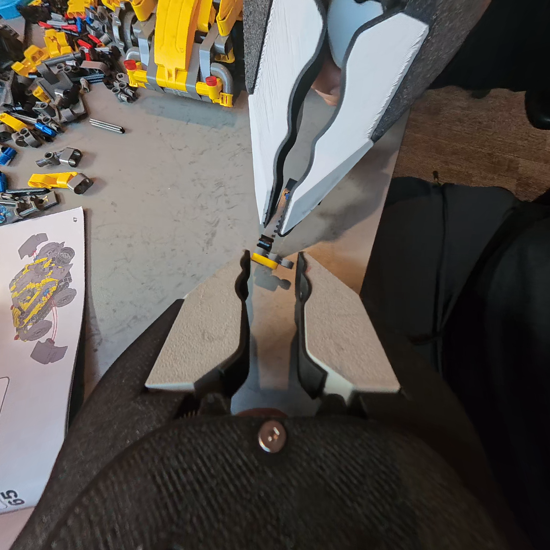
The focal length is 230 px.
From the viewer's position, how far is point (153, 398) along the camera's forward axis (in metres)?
0.06

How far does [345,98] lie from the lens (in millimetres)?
101

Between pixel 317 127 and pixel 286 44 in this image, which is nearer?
pixel 286 44

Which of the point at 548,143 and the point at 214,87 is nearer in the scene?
the point at 214,87

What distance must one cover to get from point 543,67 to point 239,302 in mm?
316

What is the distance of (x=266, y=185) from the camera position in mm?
123

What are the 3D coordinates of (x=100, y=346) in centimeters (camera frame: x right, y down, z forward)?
(-11.2, 4.6, 14.8)

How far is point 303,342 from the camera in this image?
76 millimetres

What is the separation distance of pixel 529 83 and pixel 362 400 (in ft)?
1.08

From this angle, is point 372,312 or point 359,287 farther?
point 359,287

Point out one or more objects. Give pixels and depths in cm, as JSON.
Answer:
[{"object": "open booklet", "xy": [38, 327], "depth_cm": 14.9}, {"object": "black axle", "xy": [106, 126], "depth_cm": 19.1}]

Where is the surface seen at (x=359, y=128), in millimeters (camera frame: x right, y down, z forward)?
(38, -66, 104)

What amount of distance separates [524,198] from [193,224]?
1.28m

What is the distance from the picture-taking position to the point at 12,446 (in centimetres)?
12.2

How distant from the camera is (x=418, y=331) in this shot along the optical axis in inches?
9.69

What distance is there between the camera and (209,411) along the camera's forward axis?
0.06 m

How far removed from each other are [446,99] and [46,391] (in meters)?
1.51

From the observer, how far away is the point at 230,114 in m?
0.19
